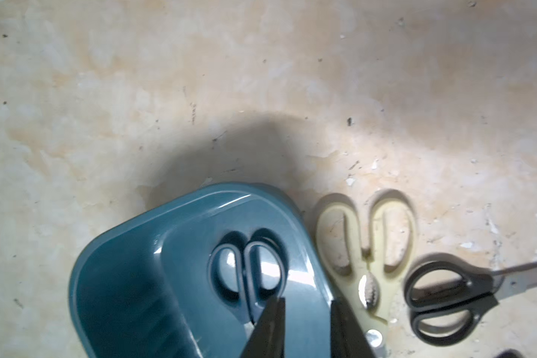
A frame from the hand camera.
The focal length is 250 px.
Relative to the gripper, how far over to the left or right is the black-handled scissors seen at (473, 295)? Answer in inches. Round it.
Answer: right: 6 inches
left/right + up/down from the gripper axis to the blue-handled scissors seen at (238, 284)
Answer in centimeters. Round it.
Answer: left: 5 centimeters, down: 8 centimeters
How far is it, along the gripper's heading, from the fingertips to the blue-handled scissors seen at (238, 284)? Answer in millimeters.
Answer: approximately 82 millimeters
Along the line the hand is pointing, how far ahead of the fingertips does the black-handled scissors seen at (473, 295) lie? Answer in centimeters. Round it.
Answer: approximately 8 centimeters
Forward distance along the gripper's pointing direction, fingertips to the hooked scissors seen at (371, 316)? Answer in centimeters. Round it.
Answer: approximately 8 centimeters
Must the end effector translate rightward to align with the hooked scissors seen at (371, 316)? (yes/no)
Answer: yes
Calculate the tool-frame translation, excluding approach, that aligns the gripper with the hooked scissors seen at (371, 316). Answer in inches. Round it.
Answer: right: 2 inches, down: 5 inches
